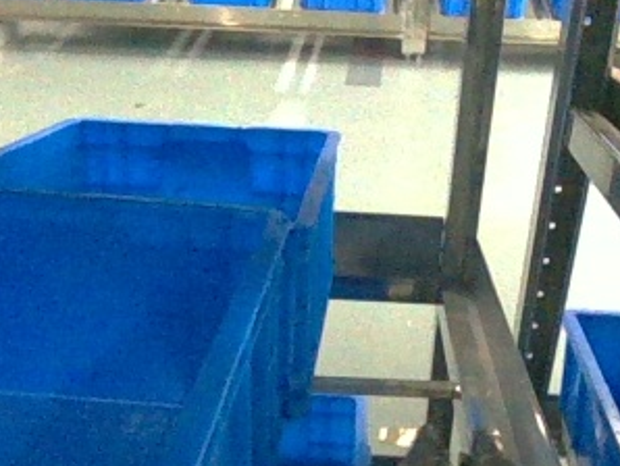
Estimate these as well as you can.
[request] Depth check: which is nearer the camera, pixel 184,427 or pixel 71,140? Reply in plain English.
[reply] Pixel 184,427.
[request] What depth would a depth sensor at the camera report for pixel 571,69? Answer in centimetres. Reply in plain English.
[reply] The depth is 87.4 centimetres.
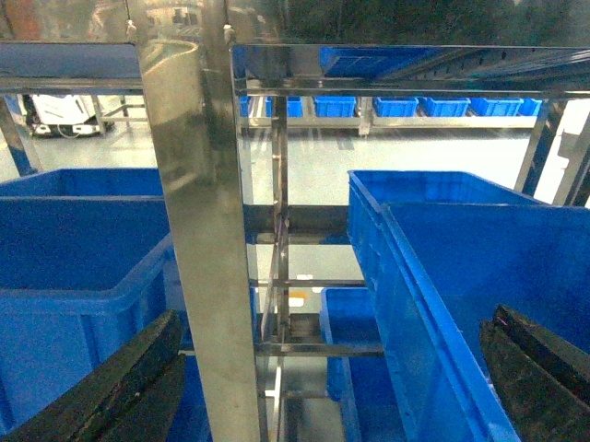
[request] Depth check: which is nearer the camera, pixel 237,265 or pixel 423,424? Reply in plain English.
[reply] Pixel 237,265.
[request] What depth would a depth sensor at the camera report for pixel 54,341? Answer in centimetres. Reply in plain English.
[reply] The depth is 33.0 centimetres.
